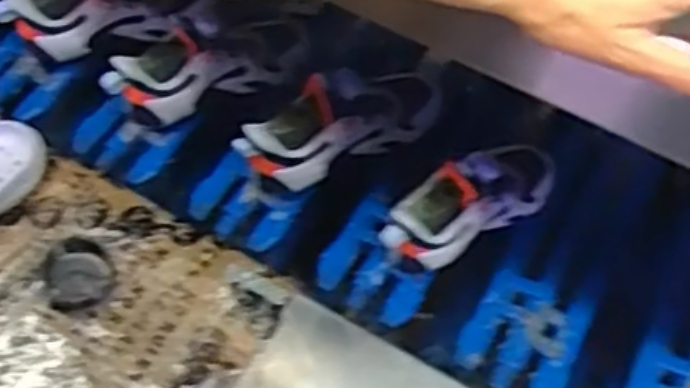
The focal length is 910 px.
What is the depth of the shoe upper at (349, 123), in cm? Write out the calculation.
Edges: (244, 160), (438, 74)
True span ≈ 19.8 cm
Apparent span = √((438 - 244)² + (160 - 74)²) = 212 px
Depth = focal length · true span / apparent span = 910 · 19.8 / 212 = 85.0 cm
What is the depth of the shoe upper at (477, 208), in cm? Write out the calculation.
Edges: (386, 250), (547, 154)
True span ≈ 16.8 cm
Apparent span = √((547 - 386)² + (250 - 154)²) = 187 px
Depth = focal length · true span / apparent span = 910 · 16.8 / 187 = 81.8 cm
